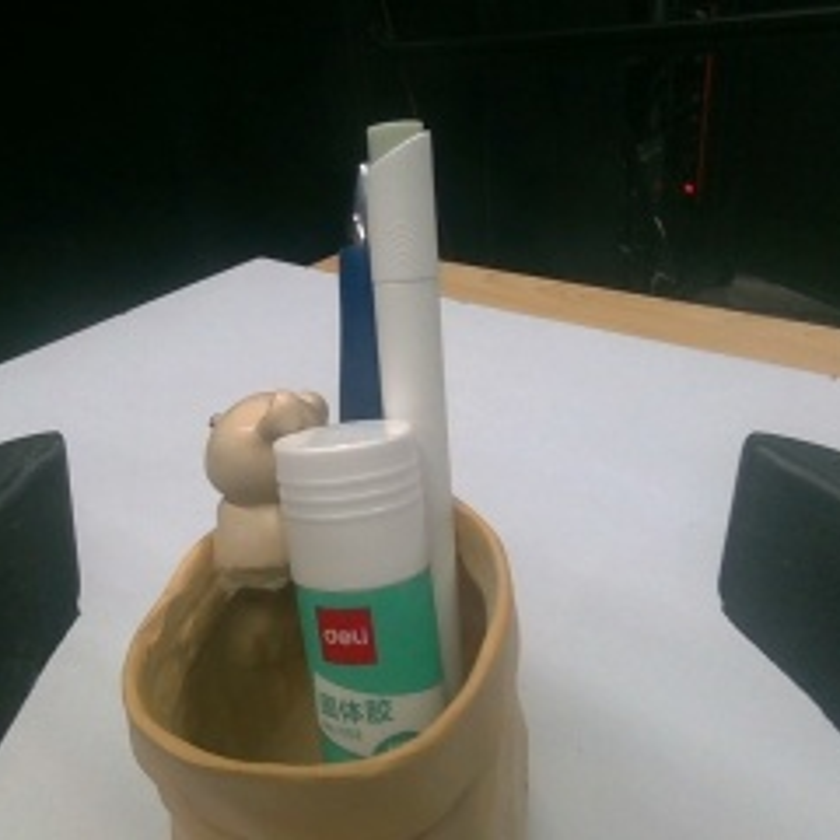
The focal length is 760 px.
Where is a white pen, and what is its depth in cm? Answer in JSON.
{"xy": [397, 180], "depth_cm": 13.8}
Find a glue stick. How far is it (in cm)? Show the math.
Pixel: (348, 463)
Edge pixels: (299, 597), (428, 581)
Size in the image = √((428 - 299)² + (597 - 581)²) = 130 px
True size ≈ 2.3 cm
Depth = focal length × true size / size in the image = 760 × 2.3 / 130 = 13.4 cm
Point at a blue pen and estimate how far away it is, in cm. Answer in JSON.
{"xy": [362, 407], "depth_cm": 15.5}
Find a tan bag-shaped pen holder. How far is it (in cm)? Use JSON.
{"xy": [218, 684], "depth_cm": 16.5}
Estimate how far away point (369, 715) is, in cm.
13.5
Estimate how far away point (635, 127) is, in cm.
182.4
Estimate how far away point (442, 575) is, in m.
0.153
